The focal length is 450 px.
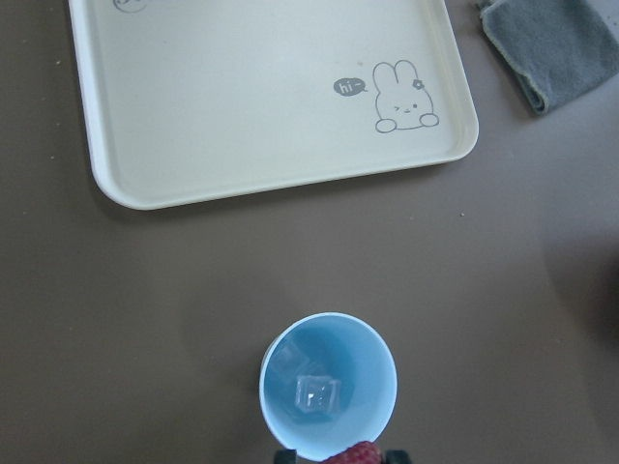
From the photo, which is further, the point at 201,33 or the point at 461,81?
the point at 461,81

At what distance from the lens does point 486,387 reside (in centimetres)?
35.4

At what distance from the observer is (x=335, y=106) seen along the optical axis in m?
0.37

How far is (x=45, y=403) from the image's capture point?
0.927 feet

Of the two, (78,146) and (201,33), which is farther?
(201,33)

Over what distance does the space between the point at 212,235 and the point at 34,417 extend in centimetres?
16.0

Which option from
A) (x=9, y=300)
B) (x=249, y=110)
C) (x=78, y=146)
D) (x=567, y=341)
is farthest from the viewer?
(x=567, y=341)

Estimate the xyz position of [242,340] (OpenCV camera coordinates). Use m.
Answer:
(-0.048, 0.075, 0.318)

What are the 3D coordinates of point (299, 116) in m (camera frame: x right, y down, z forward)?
(-0.009, -0.095, 0.361)

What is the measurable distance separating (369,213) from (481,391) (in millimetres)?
165

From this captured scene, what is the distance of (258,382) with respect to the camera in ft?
1.03

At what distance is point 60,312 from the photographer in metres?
0.29

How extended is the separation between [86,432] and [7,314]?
0.09m

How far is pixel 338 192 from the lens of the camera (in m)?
0.36

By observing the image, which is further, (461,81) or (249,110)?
(461,81)

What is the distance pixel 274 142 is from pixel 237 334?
14.9cm

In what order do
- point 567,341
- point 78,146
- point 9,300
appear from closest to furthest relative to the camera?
point 9,300 → point 78,146 → point 567,341

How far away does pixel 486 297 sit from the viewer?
14.54 inches

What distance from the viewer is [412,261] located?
0.36m

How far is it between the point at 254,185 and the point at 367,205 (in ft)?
0.30

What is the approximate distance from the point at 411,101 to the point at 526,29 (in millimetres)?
146

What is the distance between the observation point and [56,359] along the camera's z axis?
0.948 ft

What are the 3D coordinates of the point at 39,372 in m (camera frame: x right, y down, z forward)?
(-0.172, 0.088, 0.285)
